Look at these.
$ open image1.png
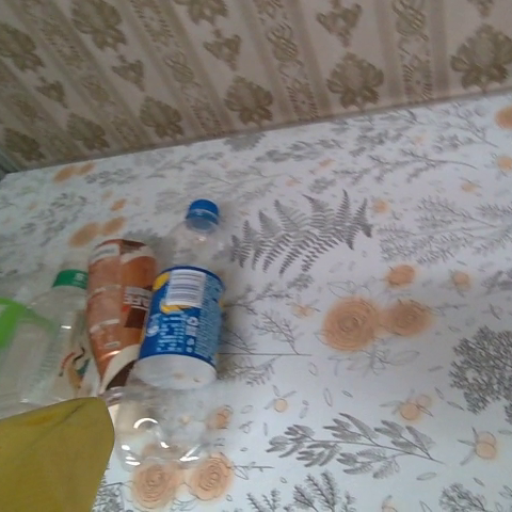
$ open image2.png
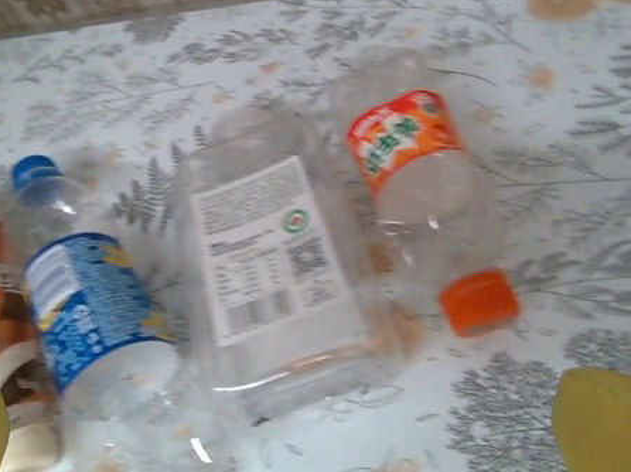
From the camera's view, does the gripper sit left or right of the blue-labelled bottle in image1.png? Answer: Right
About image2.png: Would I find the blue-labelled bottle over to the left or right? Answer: Left
